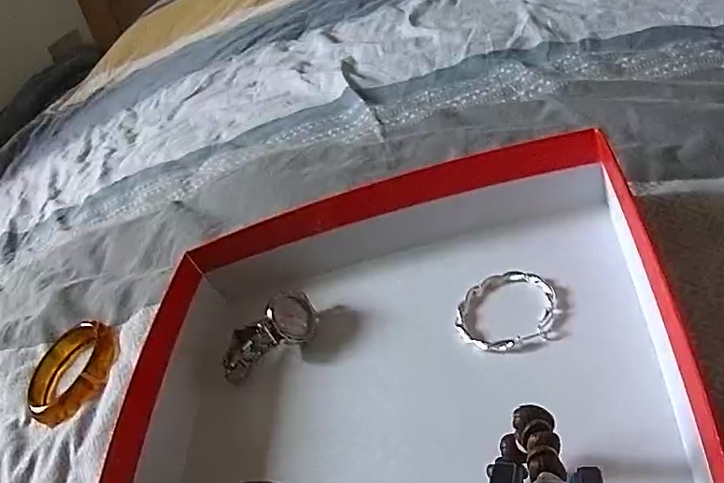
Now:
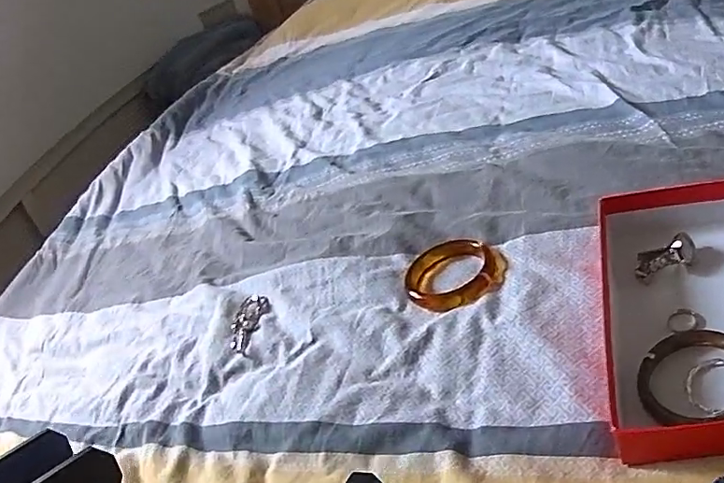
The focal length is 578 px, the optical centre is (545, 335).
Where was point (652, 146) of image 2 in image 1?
[349, 145]
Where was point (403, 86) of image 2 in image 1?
[166, 109]
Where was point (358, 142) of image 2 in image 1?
[91, 187]
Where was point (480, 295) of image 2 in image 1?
[80, 405]
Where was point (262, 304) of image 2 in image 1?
out of view
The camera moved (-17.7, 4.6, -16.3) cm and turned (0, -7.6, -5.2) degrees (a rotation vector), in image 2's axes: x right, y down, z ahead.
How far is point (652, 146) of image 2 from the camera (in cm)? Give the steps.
In image 1: (349, 145)
Lens distortion: too large to triangulate
Depth ≈ 53.3 cm
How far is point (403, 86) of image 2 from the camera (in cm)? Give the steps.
In image 1: (166, 109)
Lens distortion: too large to triangulate
Depth ≈ 83.8 cm
